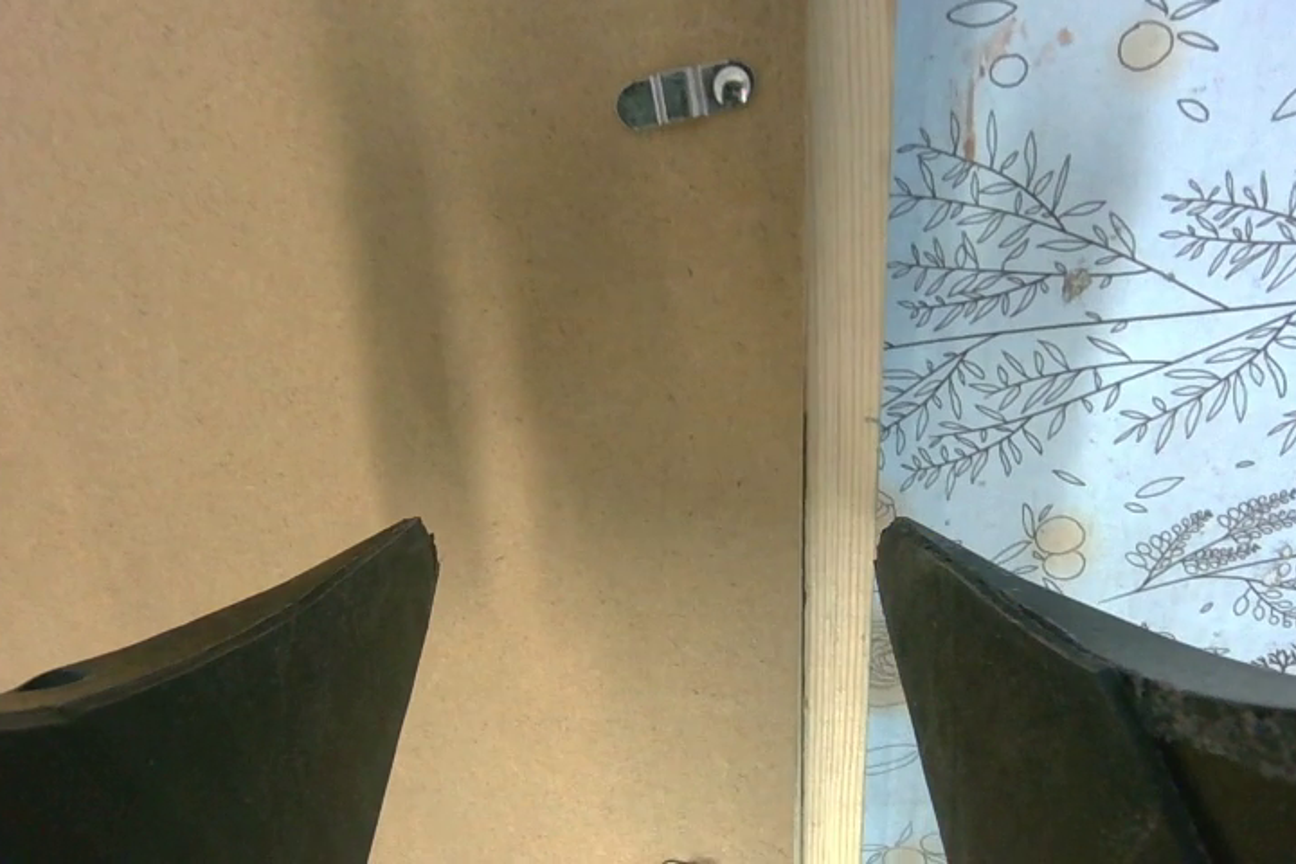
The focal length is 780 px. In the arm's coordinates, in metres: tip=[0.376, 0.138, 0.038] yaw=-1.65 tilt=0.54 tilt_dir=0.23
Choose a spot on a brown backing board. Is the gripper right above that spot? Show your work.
Brown backing board: at (317, 292)
Going straight down, the gripper lands at: (676, 479)
Offset right in the image ≈ -0.081 m
Offset up in the image ≈ 0.041 m
Image right, in the arm's axes = (cos(yaw), sin(yaw)) = (cos(-1.65), sin(-1.65)) = (-0.079, -0.997)
Image up, in the arm's axes = (-sin(yaw), cos(yaw)) = (0.997, -0.079)
Move = offset right · image right + offset up · image up = -0.081 · (-0.079, -0.997) + 0.041 · (0.997, -0.079) = (0.047, 0.078) m
New position = tip + move = (0.376, 0.138) + (0.047, 0.078) = (0.423, 0.216) m
Distance to move = √(0.047² + 0.078²) = 0.091 m
Lined up (within 0.02 m)? 0.091 ≥ 0.02, so no
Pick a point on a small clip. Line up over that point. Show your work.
Small clip: at (695, 90)
Going straight down, the gripper lands at: (676, 479)
Offset right in the image ≈ 0.004 m
Offset up in the image ≈ 0.081 m
Image right, in the arm's axes = (cos(yaw), sin(yaw)) = (cos(-1.65), sin(-1.65)) = (-0.079, -0.997)
Image up, in the arm's axes = (-sin(yaw), cos(yaw)) = (0.997, -0.079)
Move = offset right · image right + offset up · image up = 0.004 · (-0.079, -0.997) + 0.081 · (0.997, -0.079) = (0.080, -0.010) m
New position = tip + move = (0.376, 0.138) + (0.080, -0.010) = (0.456, 0.128) m
Distance to move = √(0.080² + (-0.010)²) = 0.081 m
Lined up before moving (within 0.02 m)? 0.081 ≥ 0.02, so no
